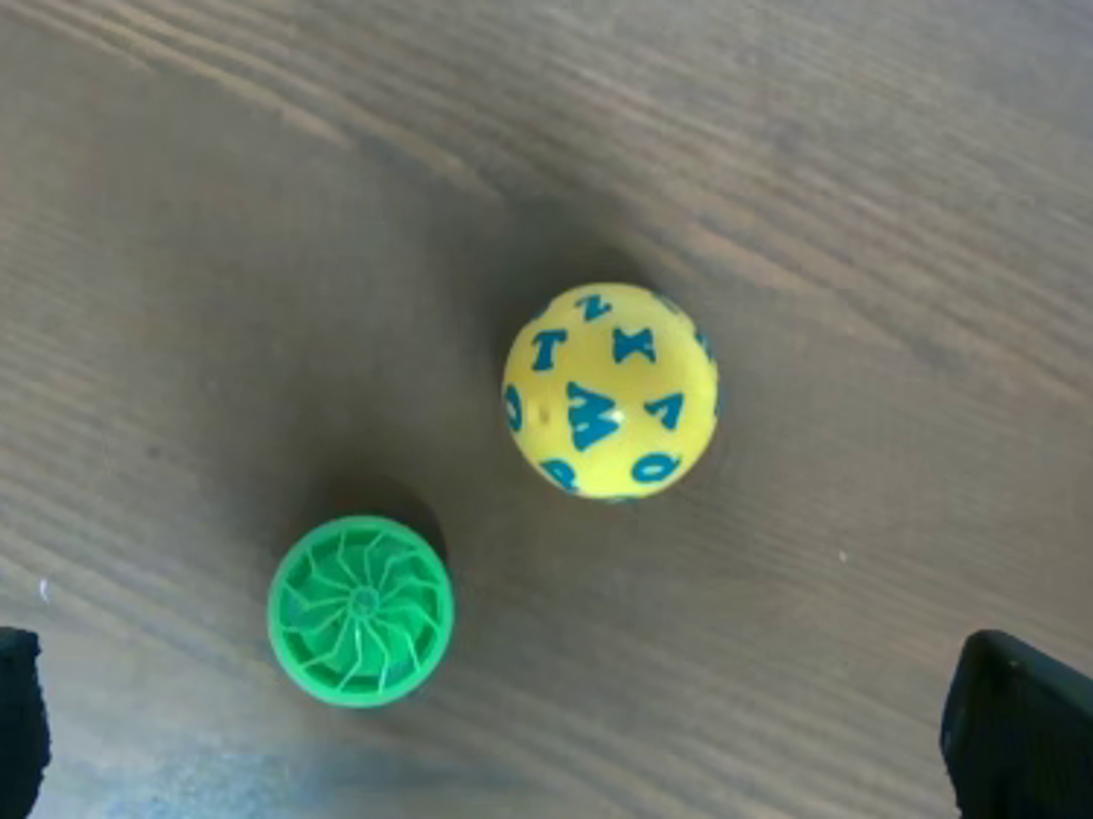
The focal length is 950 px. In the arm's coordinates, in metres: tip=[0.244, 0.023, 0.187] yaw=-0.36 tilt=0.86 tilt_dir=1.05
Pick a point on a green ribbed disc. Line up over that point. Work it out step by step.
Green ribbed disc: pixel (362, 598)
Where the gripper would land: (356, 715)
Error right in the image ≈ -0.002 m
Error up in the image ≈ 0.030 m
Image right, in the arm's axes = (cos(yaw), sin(yaw)) = (cos(-0.36), sin(-0.36)) = (0.936, -0.352)
Image up, in the arm's axes = (-sin(yaw), cos(yaw)) = (0.352, 0.936)
Move = error right * image right + error up * image up = -0.002 * (0.936, -0.352) + 0.030 * (0.352, 0.936) = (0.009, 0.029) m
New position = tip + move = (0.244, 0.023) + (0.009, 0.029) = (0.253, 0.052) m
Length of the move = sqrt(0.009^2 + 0.029^2) = 0.030 m
Lined up to begin with (within 0.02 m)? 0.030 >= 0.02, so no
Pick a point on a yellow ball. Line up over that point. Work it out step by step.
Yellow ball: pixel (613, 374)
Where the gripper would land: (356, 715)
Error right in the image ≈ 0.061 m
Error up in the image ≈ 0.087 m
Image right, in the arm's axes = (cos(yaw), sin(yaw)) = (cos(-0.36), sin(-0.36)) = (0.936, -0.352)
Image up, in the arm's axes = (-sin(yaw), cos(yaw)) = (0.352, 0.936)
Move = error right * image right + error up * image up = 0.061 * (0.936, -0.352) + 0.087 * (0.352, 0.936) = (0.088, 0.060) m
New position = tip + move = (0.244, 0.023) + (0.088, 0.060) = (0.332, 0.083) m
Length of the move = sqrt(0.088^2 + 0.060^2) = 0.107 m
Lined up to begin with (within 0.02 m)? 0.107 >= 0.02, so no
